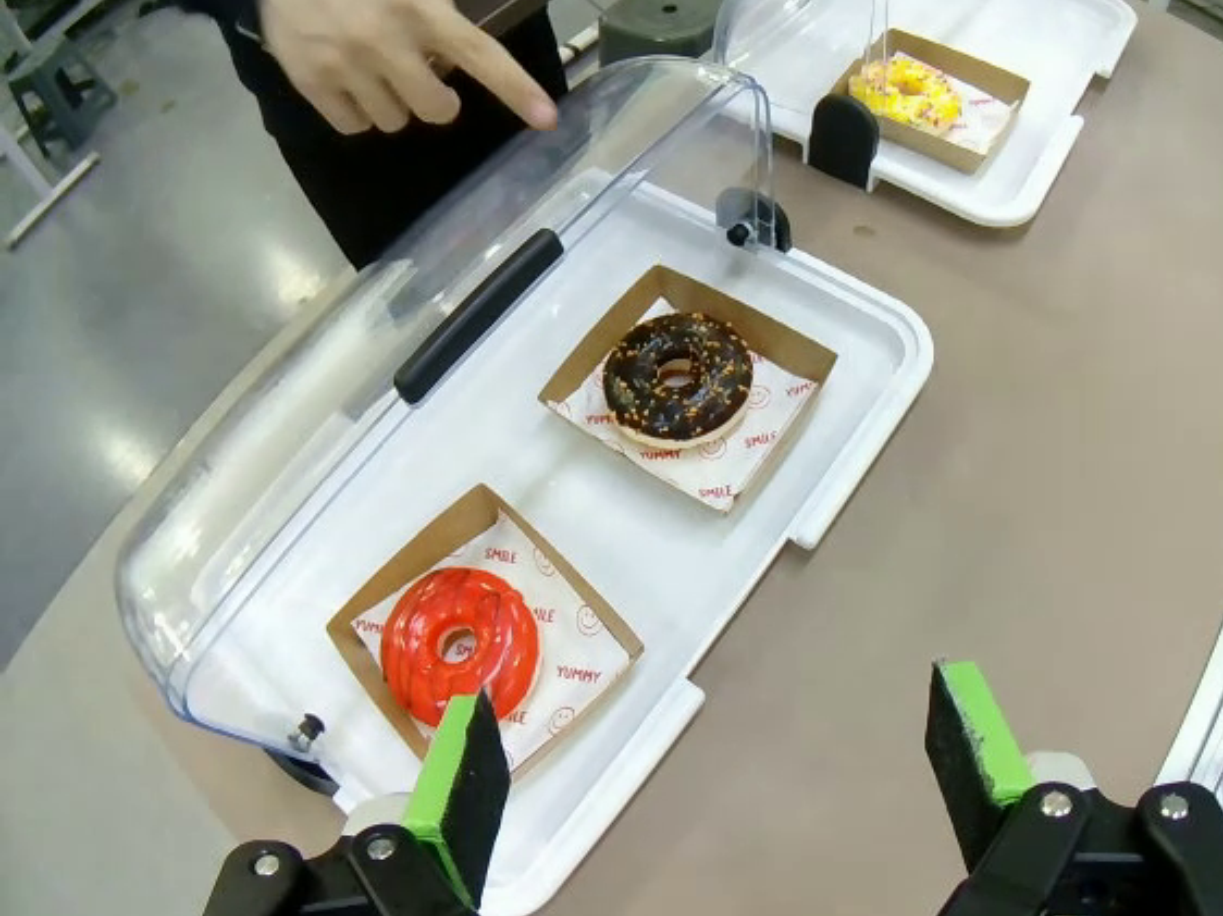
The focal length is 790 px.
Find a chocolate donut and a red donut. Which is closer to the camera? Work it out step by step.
Chocolate donut: at (699, 351), depth: about 48.8 cm
Red donut: at (451, 601), depth: about 42.2 cm
Comparison: 42.2 < 48.8
Closer: red donut
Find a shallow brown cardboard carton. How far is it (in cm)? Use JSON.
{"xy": [771, 336], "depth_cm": 50.5}
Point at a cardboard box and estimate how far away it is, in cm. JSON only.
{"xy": [993, 79], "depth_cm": 61.6}
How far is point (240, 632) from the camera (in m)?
0.444
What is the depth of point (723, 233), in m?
0.544
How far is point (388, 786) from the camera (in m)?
0.385
